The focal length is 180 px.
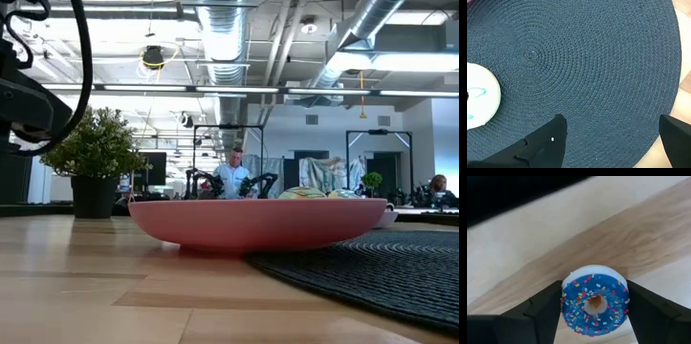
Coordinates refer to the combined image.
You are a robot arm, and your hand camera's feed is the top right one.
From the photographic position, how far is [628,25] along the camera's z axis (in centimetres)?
22.3

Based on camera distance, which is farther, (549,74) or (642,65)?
(549,74)

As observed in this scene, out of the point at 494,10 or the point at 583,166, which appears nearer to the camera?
the point at 583,166

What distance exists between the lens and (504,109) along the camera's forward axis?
10.00 inches

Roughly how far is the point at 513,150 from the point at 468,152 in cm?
24.4

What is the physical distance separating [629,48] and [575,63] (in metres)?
0.070

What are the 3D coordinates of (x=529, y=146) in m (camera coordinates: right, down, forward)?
(-0.018, 0.023, 0.069)

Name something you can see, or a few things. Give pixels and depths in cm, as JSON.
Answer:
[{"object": "black mat", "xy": [584, 55], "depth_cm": 23.4}]

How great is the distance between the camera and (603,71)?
228 millimetres

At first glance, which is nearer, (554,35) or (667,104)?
(667,104)

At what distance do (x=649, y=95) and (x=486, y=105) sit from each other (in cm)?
19.7

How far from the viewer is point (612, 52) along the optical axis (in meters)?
0.226

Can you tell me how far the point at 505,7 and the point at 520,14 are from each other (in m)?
0.024

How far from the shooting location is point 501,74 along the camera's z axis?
257 millimetres

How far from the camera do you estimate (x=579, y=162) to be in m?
0.231

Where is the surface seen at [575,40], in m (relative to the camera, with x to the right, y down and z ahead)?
(-0.003, -0.056, 0.237)

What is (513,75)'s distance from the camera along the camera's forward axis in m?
0.253

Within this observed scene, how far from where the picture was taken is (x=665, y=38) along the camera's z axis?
21.3cm
